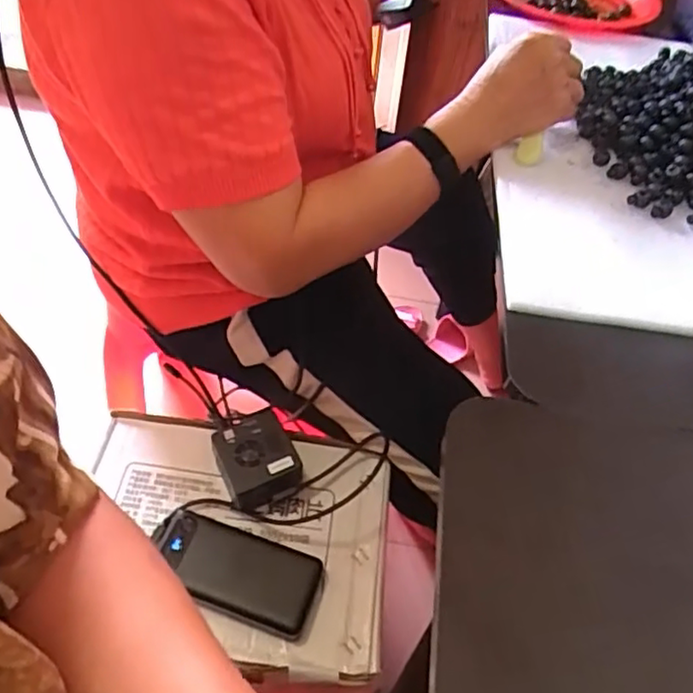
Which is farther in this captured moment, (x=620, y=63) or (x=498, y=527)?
(x=620, y=63)

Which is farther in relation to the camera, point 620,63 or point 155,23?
point 620,63

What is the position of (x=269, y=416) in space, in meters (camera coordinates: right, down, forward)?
(-0.083, 0.074, 0.694)

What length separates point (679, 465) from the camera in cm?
41.6

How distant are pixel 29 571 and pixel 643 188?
1.805 feet

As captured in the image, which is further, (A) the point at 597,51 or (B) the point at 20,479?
(A) the point at 597,51

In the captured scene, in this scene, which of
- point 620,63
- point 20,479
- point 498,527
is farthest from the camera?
point 620,63

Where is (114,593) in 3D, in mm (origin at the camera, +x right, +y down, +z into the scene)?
(-98, 104, 277)

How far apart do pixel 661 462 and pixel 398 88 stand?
1.360 metres

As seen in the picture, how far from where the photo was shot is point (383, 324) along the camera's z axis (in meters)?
0.785

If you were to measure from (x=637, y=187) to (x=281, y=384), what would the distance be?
0.407m

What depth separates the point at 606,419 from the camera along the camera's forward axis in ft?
1.422

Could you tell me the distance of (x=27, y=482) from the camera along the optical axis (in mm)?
268

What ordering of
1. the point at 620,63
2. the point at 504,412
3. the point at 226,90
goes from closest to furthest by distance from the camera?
the point at 504,412 → the point at 226,90 → the point at 620,63

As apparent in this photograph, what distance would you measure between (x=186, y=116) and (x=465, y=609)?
38.6cm

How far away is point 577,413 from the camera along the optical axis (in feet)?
1.410

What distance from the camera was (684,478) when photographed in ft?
1.347

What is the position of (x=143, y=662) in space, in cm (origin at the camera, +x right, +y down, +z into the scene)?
(-8.0, 12.4, 25.9)

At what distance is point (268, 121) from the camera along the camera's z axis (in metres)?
0.499

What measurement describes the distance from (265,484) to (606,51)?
2.099 feet

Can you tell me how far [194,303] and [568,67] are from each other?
17.48 inches

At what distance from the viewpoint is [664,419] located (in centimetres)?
44.0

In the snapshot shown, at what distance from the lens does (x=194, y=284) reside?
2.206ft
